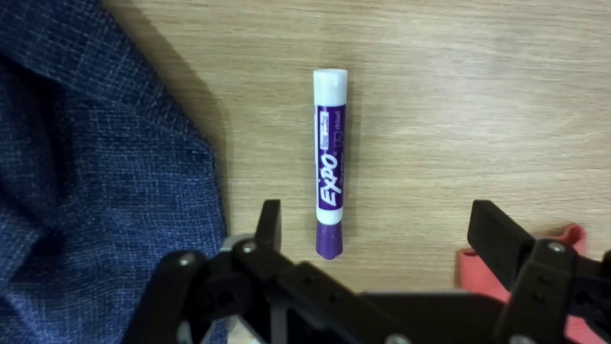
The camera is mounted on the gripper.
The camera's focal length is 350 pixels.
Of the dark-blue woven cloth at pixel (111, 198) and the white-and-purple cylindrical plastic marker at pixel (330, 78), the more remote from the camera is the dark-blue woven cloth.
